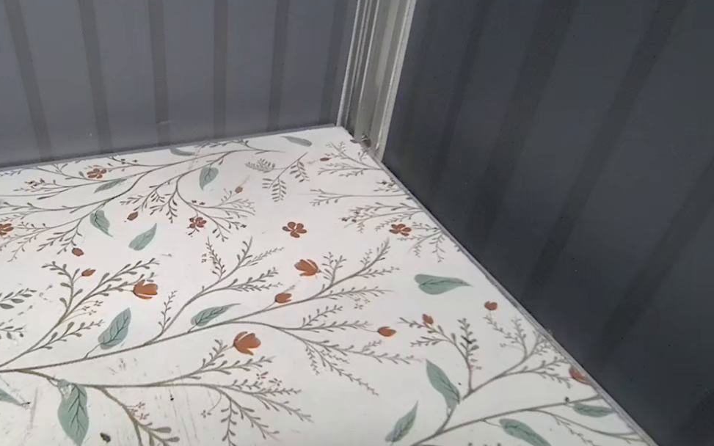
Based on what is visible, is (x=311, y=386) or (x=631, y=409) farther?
(x=631, y=409)

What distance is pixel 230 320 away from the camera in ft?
0.915

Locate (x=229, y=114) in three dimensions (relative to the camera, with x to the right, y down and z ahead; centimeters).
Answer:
(-12.6, -10.0, 48.2)

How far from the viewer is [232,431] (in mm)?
224

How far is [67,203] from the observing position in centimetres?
33.8

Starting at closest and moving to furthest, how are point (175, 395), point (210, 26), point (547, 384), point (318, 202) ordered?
point (175, 395), point (547, 384), point (318, 202), point (210, 26)

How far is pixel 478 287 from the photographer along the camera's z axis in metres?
0.343

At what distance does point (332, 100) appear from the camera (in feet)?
1.742

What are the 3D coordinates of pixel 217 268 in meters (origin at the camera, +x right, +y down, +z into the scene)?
(-0.091, 0.027, 0.313)

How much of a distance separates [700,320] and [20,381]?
341 millimetres

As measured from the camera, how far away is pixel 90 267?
0.290 m

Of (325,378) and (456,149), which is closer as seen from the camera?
(325,378)

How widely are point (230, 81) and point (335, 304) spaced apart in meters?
0.256

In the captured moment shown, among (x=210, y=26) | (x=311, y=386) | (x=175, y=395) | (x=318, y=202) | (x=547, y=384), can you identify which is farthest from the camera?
(x=210, y=26)

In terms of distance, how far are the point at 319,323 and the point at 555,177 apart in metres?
0.173

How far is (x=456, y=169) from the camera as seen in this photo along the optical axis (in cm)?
44.4

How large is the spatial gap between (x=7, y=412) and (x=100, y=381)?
0.156ft

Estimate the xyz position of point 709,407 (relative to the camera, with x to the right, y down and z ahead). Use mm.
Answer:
(162, 86, 297)

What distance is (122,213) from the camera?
34.0cm

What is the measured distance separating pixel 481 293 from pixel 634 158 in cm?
9.8

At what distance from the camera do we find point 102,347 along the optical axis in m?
0.244

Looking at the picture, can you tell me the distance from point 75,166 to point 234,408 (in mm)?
266

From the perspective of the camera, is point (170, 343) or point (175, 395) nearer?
point (175, 395)
